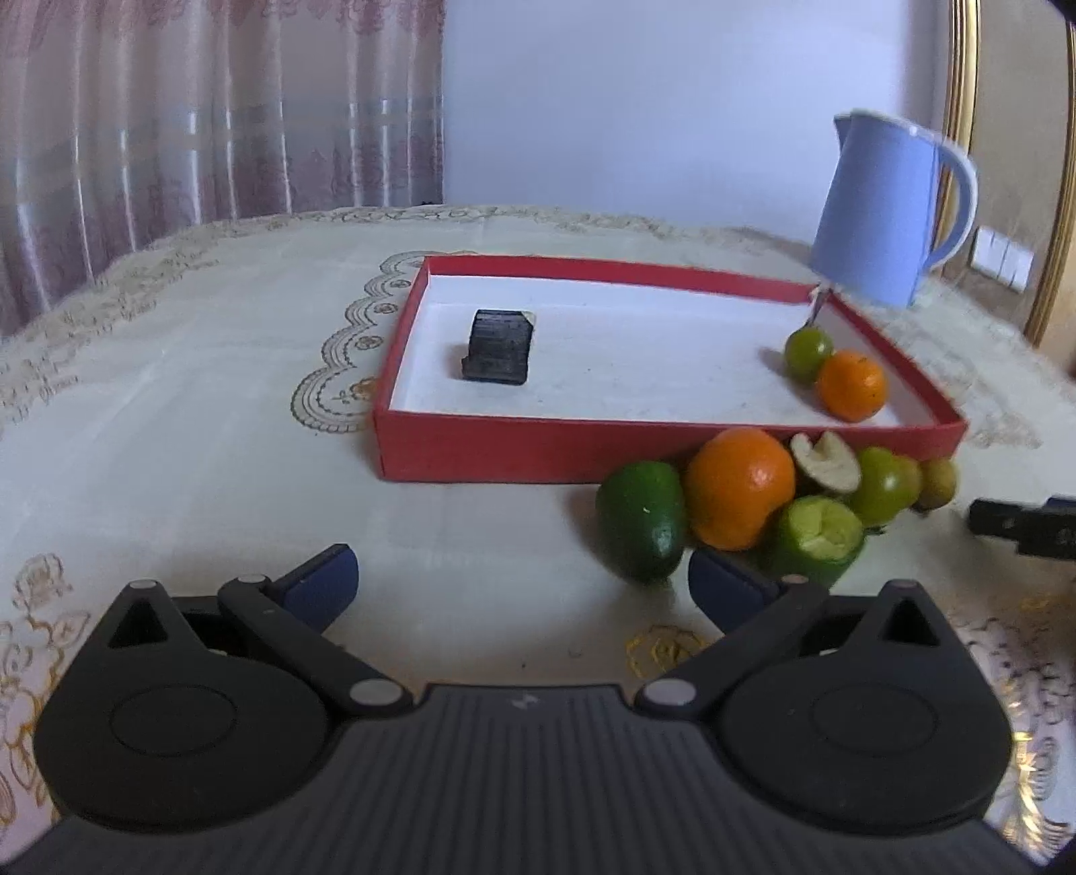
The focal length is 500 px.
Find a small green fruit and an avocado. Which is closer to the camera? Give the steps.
Small green fruit: at (808, 351), depth: about 27.1 cm
Avocado: at (639, 520), depth: about 15.6 cm
Compare the depths: 15.6 < 27.1
Closer: avocado
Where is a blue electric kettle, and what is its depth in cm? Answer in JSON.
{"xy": [875, 216], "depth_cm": 43.8}
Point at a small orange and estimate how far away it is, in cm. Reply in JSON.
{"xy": [851, 386], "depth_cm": 23.9}
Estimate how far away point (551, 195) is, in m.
1.167
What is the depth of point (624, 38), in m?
0.879
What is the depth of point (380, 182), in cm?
110.8
